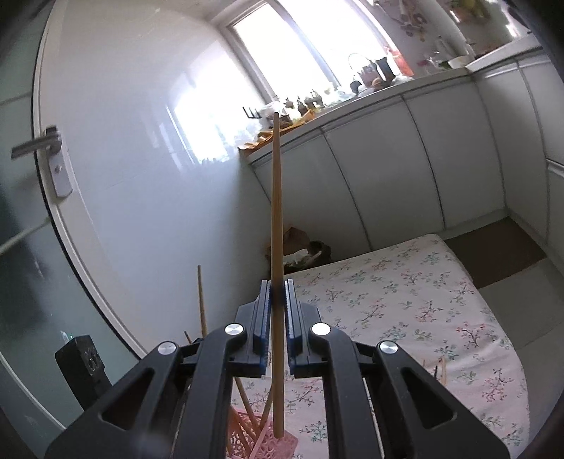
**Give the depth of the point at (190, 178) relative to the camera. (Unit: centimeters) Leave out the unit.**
72.0

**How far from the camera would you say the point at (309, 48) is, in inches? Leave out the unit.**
46.4

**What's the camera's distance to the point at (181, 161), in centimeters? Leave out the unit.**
70.2

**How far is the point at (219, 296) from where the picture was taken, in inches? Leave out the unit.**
27.2

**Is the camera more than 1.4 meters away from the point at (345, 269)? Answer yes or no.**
no

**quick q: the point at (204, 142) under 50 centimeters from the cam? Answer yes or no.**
no

